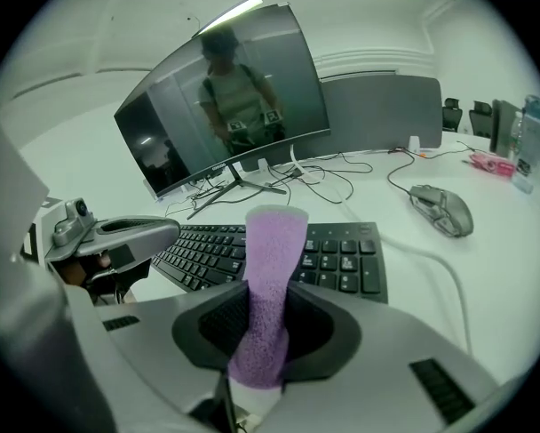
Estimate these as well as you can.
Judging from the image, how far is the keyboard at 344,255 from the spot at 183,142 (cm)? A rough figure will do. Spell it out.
Forty-five centimetres.
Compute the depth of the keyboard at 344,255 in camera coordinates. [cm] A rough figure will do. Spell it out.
Twelve centimetres.
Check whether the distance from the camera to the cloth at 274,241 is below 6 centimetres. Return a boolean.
False
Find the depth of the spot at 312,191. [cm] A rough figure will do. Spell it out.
Twenty-nine centimetres.
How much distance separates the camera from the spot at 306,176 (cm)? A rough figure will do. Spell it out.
Thirty-six centimetres.
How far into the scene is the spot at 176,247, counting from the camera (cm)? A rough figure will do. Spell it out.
Twenty-four centimetres.
